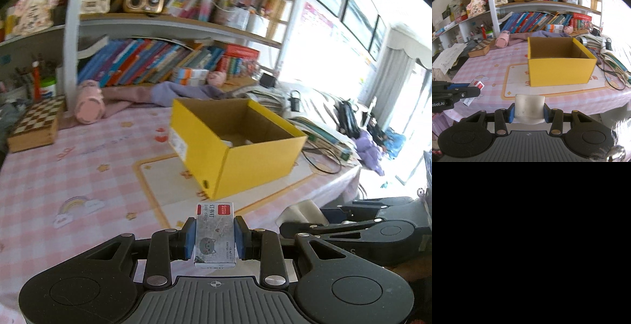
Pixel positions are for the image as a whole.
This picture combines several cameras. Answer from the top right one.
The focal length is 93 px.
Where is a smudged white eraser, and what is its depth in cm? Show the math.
Pixel: (529, 107)
Edges: (528, 124), (530, 94)
Size in pixels = √((530 − 528)² + (124 − 94)²) = 30 px
Physical size ≈ 4.4 cm
Depth = focal length × physical size ÷ size in pixels = 93 × 4.4 ÷ 30 = 13.6 cm
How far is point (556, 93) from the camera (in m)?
0.317
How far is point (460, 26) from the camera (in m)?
0.611
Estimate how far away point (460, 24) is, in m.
0.606
